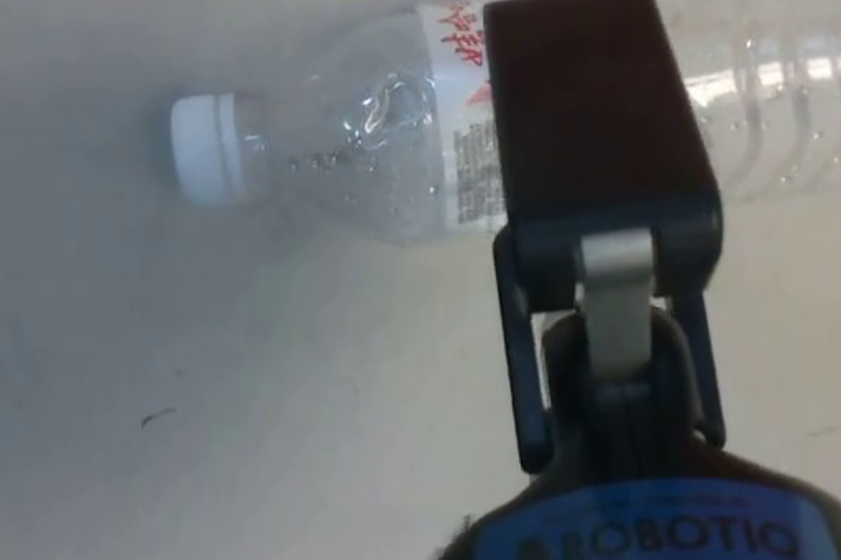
<question>Does the white cap at 204,135 fit in 3 centimeters of space side to side? Answer yes or no.</question>
<answer>yes</answer>
<question>I want to know how far the bottle at 825,73 is from the camera. Answer in a sentence.</question>
<answer>The camera sees the bottle at 825,73 at a depth of 27.6 centimeters.</answer>
<question>Guess the length of the white cap at 204,135. Answer in a sentence.</question>
<answer>End to end, the white cap at 204,135 spans about 3.1 centimeters.</answer>
